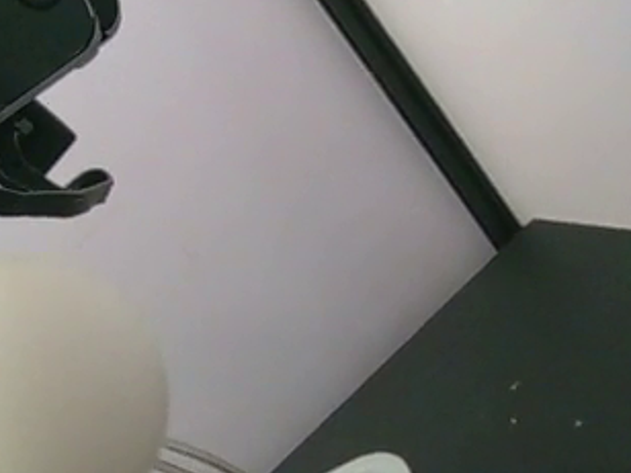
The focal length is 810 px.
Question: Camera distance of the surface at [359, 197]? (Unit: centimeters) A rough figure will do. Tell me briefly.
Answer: Seen from the camera, the surface at [359, 197] lies at a depth of 84 centimeters.

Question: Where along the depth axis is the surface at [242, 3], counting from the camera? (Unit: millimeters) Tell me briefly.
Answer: The surface at [242, 3] appears at a camera distance of 784 millimeters.

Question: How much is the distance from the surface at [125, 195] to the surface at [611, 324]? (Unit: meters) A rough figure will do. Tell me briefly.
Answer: The straight-line distance between the surface at [125, 195] and the surface at [611, 324] is 0.44 meters.

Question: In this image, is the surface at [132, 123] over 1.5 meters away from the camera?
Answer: no

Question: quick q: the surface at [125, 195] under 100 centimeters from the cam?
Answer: yes

